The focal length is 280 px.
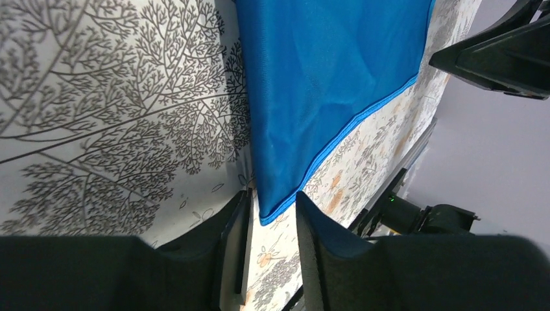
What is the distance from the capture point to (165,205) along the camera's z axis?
0.375ft

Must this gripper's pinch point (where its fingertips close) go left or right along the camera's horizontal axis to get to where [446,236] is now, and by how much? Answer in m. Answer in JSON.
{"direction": "right", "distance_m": 0.024}

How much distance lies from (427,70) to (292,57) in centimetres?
33.8

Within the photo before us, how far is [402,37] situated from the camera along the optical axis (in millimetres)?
234

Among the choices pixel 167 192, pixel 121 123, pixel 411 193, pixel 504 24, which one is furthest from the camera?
pixel 411 193

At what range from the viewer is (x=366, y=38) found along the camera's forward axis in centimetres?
18.2

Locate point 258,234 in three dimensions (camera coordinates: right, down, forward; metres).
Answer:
(-0.012, 0.052, 0.193)

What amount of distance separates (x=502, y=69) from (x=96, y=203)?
1.045 feet

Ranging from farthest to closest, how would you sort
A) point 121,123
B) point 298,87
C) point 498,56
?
point 498,56 > point 298,87 > point 121,123

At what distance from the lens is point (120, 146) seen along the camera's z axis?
3.49 inches

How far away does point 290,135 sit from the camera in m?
0.152

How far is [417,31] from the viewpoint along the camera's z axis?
10.09 inches

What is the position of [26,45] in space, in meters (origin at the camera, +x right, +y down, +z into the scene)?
(-0.056, -0.025, 0.062)

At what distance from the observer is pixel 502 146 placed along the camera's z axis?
0.638 metres

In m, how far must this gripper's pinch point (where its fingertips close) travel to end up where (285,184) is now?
0.020

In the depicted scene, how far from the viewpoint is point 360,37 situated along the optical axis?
176 mm

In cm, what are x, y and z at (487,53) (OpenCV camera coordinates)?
(18.8, -9.4, 24.5)

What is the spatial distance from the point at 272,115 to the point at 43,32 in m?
0.086

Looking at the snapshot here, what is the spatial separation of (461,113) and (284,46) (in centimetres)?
70.2

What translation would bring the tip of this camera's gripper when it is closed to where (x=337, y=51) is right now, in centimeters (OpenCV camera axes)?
(3.8, -8.0, 1.1)

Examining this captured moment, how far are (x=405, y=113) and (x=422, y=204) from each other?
0.581 metres

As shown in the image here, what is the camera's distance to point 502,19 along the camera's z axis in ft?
0.921

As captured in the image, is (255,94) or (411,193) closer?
(255,94)

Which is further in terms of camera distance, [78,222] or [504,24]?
[504,24]

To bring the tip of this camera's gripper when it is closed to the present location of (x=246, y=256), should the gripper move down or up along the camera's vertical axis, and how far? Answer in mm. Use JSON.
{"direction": "down", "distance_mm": 21}

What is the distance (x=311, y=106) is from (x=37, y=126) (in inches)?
4.81

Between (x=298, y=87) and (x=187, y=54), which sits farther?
(x=298, y=87)
